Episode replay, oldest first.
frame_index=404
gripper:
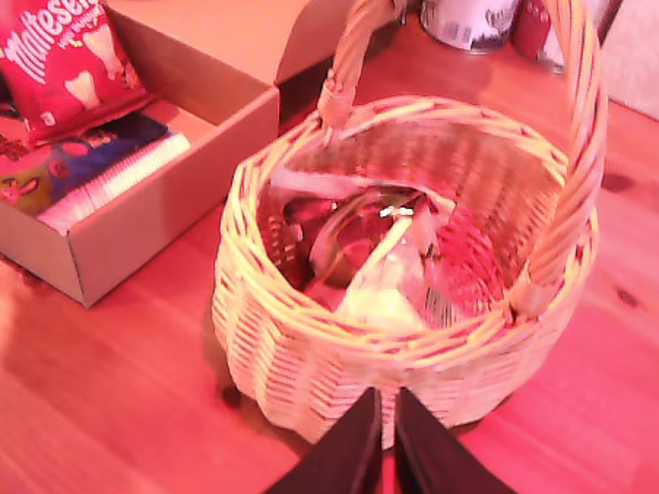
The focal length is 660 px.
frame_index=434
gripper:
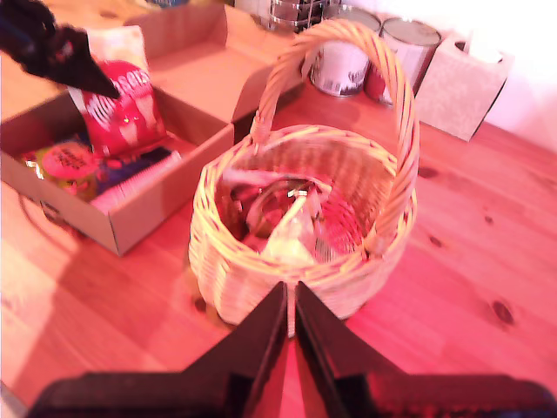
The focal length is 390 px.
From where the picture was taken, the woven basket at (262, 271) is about 11.6 inches away.
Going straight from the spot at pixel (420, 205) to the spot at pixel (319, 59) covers 12.6 inches.
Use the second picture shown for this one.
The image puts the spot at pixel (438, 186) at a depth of 22.7 inches.
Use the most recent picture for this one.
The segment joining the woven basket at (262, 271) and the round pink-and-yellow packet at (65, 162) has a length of 12.4 inches.
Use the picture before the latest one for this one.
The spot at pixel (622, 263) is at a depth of 20.1 inches.
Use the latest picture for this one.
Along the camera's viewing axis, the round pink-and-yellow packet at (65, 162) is 18.4 inches out.
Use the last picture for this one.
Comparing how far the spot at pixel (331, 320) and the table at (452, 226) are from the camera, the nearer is the spot at pixel (331, 320).
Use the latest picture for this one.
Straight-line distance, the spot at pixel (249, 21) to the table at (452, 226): 18.4 inches.
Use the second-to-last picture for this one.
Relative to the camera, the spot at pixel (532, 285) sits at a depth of 11.5 inches.
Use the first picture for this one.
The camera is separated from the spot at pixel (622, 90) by 25.8 inches.
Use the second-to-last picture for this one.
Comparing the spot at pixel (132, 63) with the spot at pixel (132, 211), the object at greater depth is the spot at pixel (132, 63).
